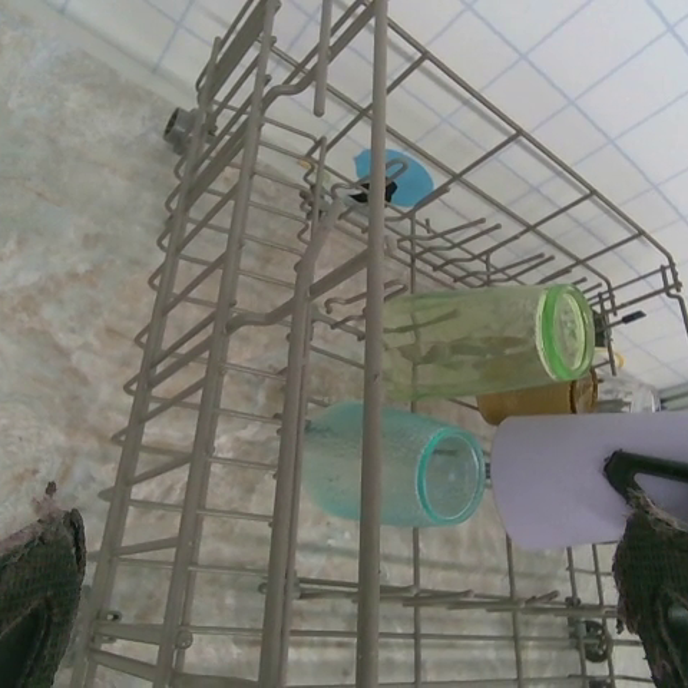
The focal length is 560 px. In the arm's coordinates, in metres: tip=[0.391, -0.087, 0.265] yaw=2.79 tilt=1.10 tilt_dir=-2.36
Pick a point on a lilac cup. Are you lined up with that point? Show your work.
Lilac cup: pixel (575, 480)
Going straight down, the gripper lands at: (19, 598)
Offset right in the image ≈ 0.249 m
Offset up in the image ≈ 0.062 m
Image right, in the arm's axes = (cos(yaw), sin(yaw)) = (cos(2.79), sin(2.79)) = (-0.939, 0.344)
Image up, in the arm's axes = (-sin(yaw), cos(yaw)) = (-0.344, -0.939)
Move = offset right · image right + offset up · image up = 0.249 · (-0.939, 0.344) + 0.062 · (-0.344, -0.939) = (-0.255, 0.027) m
New position = tip + move = (0.391, -0.087) + (-0.255, 0.027) = (0.136, -0.060) m
Distance to move = √((-0.255)² + 0.027²) = 0.256 m
Lined up (within 0.02 m)? 0.256 ≥ 0.02, so no
